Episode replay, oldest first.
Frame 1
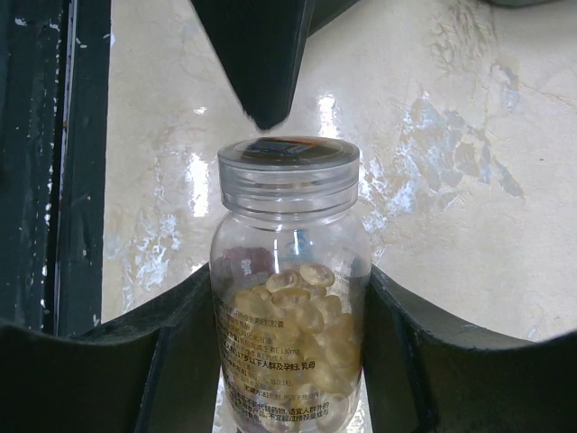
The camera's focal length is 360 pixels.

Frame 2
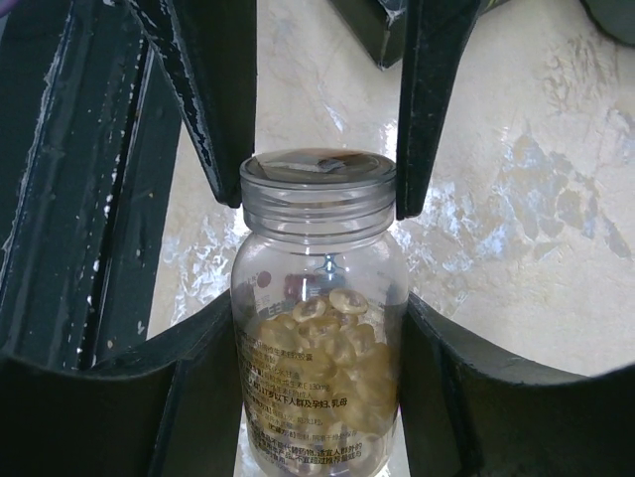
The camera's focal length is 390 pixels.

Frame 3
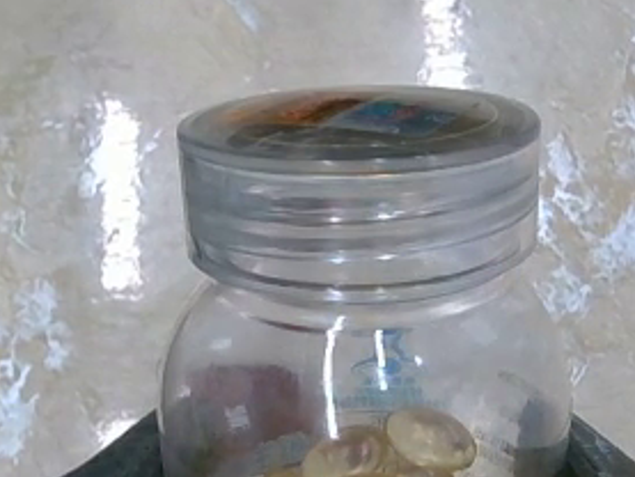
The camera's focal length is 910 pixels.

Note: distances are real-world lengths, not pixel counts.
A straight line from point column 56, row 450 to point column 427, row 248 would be 214 mm long.
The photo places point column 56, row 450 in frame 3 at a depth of 271 mm.
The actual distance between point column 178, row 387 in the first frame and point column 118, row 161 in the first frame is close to 254 mm.
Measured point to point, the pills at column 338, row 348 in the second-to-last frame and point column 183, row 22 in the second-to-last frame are 77 mm apart.
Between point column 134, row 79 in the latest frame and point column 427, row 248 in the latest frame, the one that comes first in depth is point column 427, row 248 in the latest frame.
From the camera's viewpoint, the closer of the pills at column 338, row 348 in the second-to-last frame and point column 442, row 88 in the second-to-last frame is point column 442, row 88 in the second-to-last frame.
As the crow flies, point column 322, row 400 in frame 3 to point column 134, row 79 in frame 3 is 228 mm.
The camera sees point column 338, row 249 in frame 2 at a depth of 91 mm.
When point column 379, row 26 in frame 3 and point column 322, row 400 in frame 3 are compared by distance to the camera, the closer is point column 322, row 400 in frame 3.
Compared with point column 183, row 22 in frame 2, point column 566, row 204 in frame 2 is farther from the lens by 216 mm.
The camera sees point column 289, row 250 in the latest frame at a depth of 88 mm.
